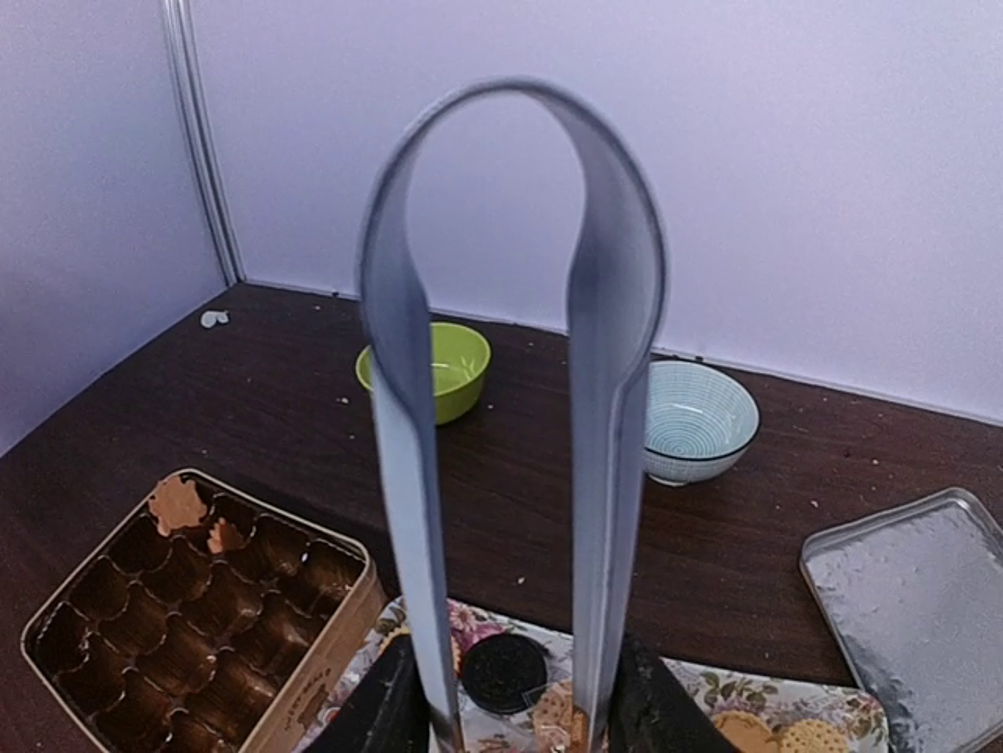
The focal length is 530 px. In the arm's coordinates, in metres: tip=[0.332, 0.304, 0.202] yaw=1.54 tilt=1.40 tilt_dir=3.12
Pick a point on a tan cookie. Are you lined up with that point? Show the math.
Tan cookie: at (746, 730)
Going straight down, the gripper lands: below the image
Gap right in the image ≈ 0.104 m
Gap up in the image ≈ 0.028 m
Image right, in the arm's axes = (cos(yaw), sin(yaw)) = (cos(1.54), sin(1.54)) = (0.031, 1.000)
Image up, in the arm's axes = (-sin(yaw), cos(yaw)) = (-1.000, 0.031)
Move = gap right × image right + gap up × image up = 0.104 × (0.031, 1.000) + 0.028 × (-1.000, 0.031) = (-0.025, 0.105) m
New position = tip + move = (0.332, 0.304) + (-0.025, 0.105) = (0.307, 0.409) m
Distance to move = √((-0.025)² + 0.105²) = 0.108 m
Lined up (within 0.02 m)? 0.108 ≥ 0.02, so no
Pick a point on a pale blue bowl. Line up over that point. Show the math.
Pale blue bowl: at (701, 414)
Going straight down, the gripper lands: below the image
Gap right in the image ≈ 0.136 m
Gap up in the image ≈ 0.268 m
Image right, in the arm's axes = (cos(yaw), sin(yaw)) = (cos(1.54), sin(1.54)) = (0.031, 1.000)
Image up, in the arm's axes = (-sin(yaw), cos(yaw)) = (-1.000, 0.031)
Move = gap right × image right + gap up × image up = 0.136 × (0.031, 1.000) + 0.268 × (-1.000, 0.031) = (-0.264, 0.144) m
New position = tip + move = (0.332, 0.304) + (-0.264, 0.144) = (0.068, 0.448) m
Distance to move = √((-0.264)² + 0.144²) = 0.301 m
Lined up to begin with (within 0.02 m)? 0.301 ≥ 0.02, so no
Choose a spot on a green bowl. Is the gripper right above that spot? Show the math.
Green bowl: at (461, 352)
Going straight down, the gripper lands: below the image
Gap right in the image ≈ -0.056 m
Gap up in the image ≈ 0.361 m
Image right, in the arm's axes = (cos(yaw), sin(yaw)) = (cos(1.54), sin(1.54)) = (0.031, 1.000)
Image up, in the arm's axes = (-sin(yaw), cos(yaw)) = (-1.000, 0.031)
Move = gap right × image right + gap up × image up = -0.056 × (0.031, 1.000) + 0.361 × (-1.000, 0.031) = (-0.363, -0.045) m
New position = tip + move = (0.332, 0.304) + (-0.363, -0.045) = (-0.031, 0.259) m
Distance to move = √((-0.363)² + (-0.045)²) = 0.366 m
Lined up (within 0.02 m)? 0.366 ≥ 0.02, so no
